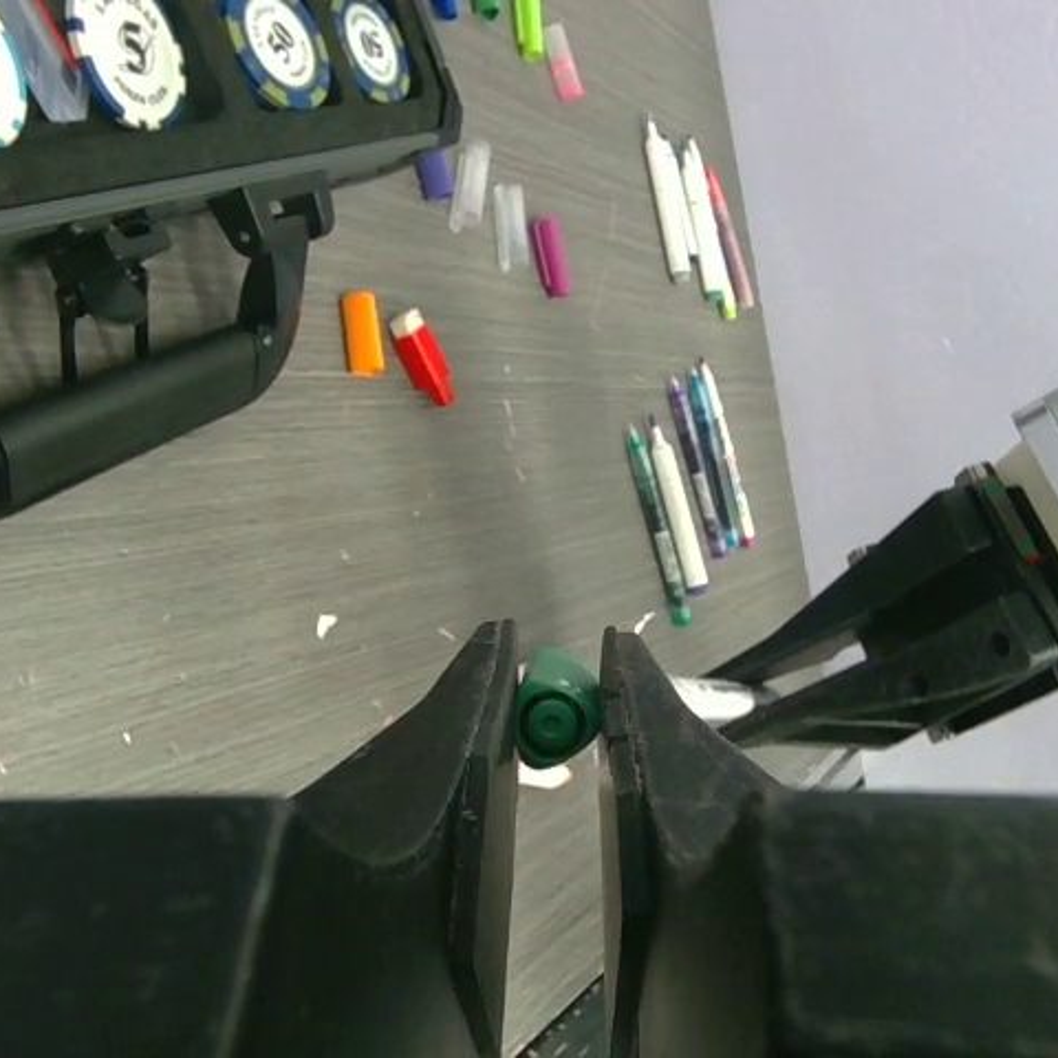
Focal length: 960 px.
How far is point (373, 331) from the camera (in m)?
0.366
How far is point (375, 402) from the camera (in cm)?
37.4
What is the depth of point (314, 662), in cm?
33.1
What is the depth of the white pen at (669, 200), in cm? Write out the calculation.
Actual size ≈ 10.6 cm
Edge pixels: (654, 121), (685, 277)
Apparent size = √((685 − 654)² + (277 − 121)²) = 159 px
Depth = focal length × actual size / apparent size = 960 × 10.6 / 159 = 64.0 cm
